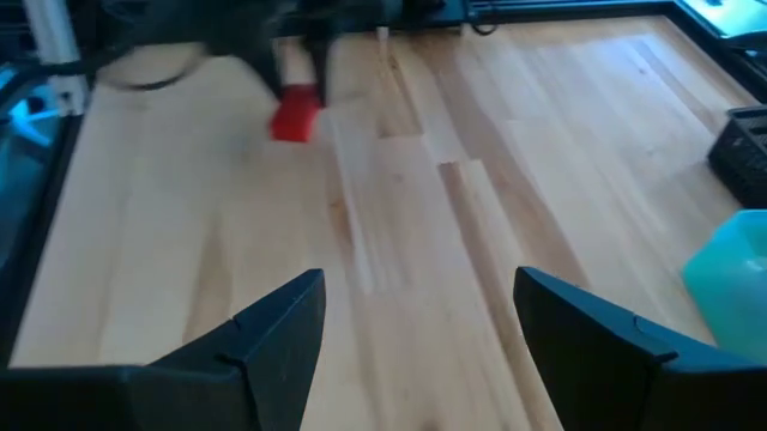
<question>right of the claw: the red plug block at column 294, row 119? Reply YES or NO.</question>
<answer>NO</answer>
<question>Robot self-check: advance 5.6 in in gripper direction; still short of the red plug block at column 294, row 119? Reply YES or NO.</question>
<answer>YES</answer>
